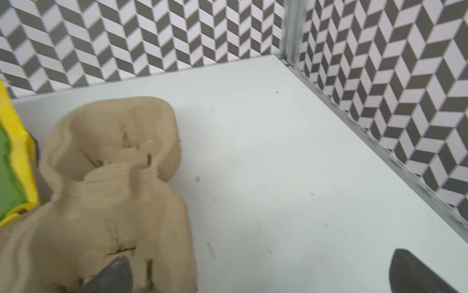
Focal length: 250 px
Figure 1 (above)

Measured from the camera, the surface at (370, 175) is 31.1cm away.
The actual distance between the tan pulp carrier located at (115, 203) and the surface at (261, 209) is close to 13.8cm.
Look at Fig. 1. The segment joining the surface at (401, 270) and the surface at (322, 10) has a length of 44.0cm.
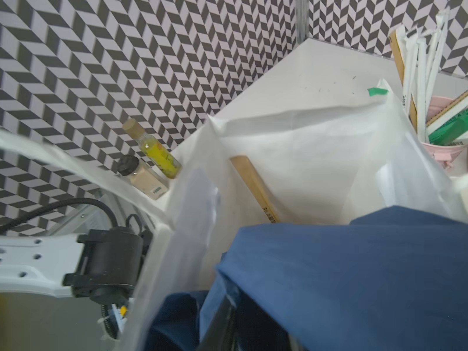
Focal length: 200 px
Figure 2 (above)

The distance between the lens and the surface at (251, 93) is 58.9cm.
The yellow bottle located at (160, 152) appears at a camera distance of 43.4cm.
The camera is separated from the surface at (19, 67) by 37.7cm.
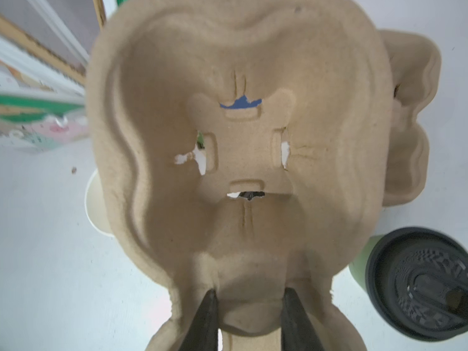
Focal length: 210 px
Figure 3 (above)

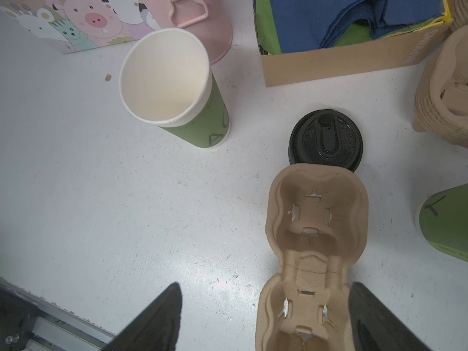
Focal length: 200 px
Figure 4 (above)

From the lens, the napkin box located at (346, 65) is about 24.1cm away.
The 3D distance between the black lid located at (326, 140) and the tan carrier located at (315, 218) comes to 8.9cm.
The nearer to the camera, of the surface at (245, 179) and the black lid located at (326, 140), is the black lid located at (326, 140).
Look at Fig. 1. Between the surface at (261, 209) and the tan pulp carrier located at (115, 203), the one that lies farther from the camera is the surface at (261, 209).
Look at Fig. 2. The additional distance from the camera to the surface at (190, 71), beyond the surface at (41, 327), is 19.4cm.
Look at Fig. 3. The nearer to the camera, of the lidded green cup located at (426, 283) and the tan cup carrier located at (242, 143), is the tan cup carrier.
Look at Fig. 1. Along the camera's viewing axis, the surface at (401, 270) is 8.7cm out.
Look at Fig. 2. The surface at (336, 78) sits 52.0cm from the camera.
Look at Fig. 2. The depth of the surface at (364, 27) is 50.6cm.
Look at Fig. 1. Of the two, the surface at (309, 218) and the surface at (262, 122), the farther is the surface at (262, 122).
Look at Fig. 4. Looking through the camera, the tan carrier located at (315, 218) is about 23.3cm away.
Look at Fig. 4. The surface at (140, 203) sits 29.5cm from the camera.
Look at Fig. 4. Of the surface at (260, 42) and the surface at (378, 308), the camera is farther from the surface at (260, 42).
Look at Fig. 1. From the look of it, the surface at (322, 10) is 42.7cm from the camera.
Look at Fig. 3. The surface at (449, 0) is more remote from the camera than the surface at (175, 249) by 26.6cm.
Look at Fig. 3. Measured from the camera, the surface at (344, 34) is 7.3cm away.
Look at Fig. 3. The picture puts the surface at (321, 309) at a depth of 9.2cm.
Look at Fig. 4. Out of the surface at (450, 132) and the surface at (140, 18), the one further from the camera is the surface at (140, 18).
